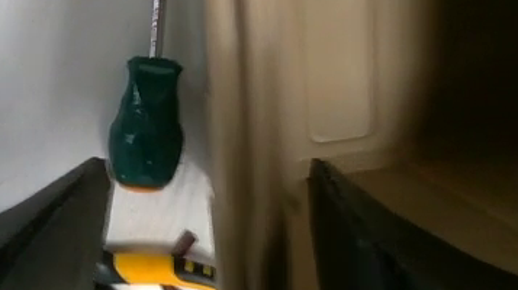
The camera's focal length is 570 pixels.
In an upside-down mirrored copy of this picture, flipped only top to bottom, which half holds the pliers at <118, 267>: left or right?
Left.
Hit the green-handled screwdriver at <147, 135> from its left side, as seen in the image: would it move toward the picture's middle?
Yes.
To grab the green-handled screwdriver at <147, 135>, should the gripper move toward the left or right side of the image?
Left.
